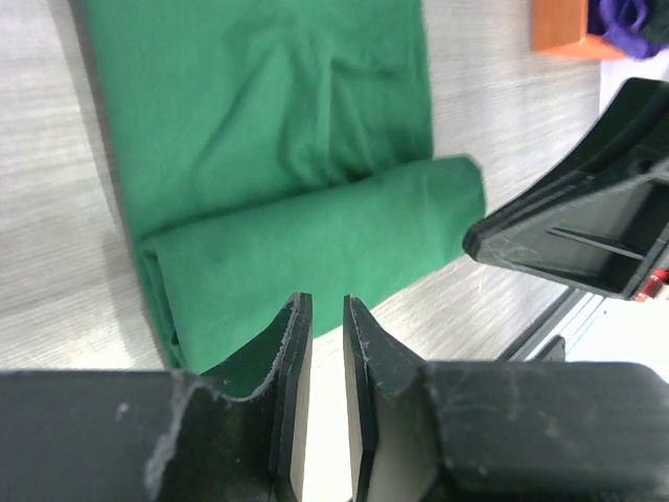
1. Which of the spot at pixel (255, 50) and the spot at pixel (378, 465) is at the front, depth-wise?
the spot at pixel (378, 465)
2. how far past the spot at pixel (37, 169) is the spot at pixel (535, 48), depth-wise
Measure in centimetres.
26.7 centimeters
3. Estimate the true distance between the spot at pixel (256, 160) and the spot at pixel (201, 162). Measure in centimetres.
3.1 centimeters
4. Distance, the spot at pixel (255, 50) to the spot at pixel (524, 217)? Measure in centimetres.
15.4 centimeters
5. In this picture, how far from the camera is the spot at pixel (524, 217)? Measure in centimetres.
19.5 centimeters
